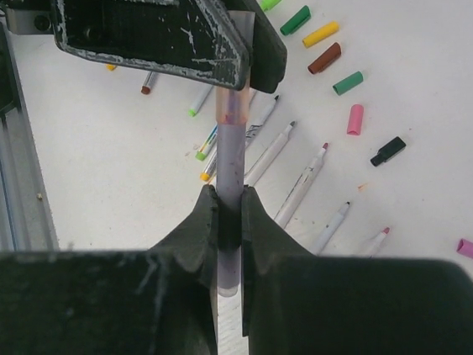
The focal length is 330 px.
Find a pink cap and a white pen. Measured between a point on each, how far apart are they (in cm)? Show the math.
Pink cap: pixel (357, 110), depth ≈ 33.1 cm
White pen: pixel (297, 193), depth ≈ 32.5 cm
Gap in the image plane ≈ 10.3 cm
Depth gap = 33.1 − 32.5 = 0.6 cm
Straight-line distance = √(gap in the image plane² + depth gap²) = √(10.3² + 0.6²) = 10.3 cm
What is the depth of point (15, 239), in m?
0.41
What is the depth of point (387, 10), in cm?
36.6
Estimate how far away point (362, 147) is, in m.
0.33
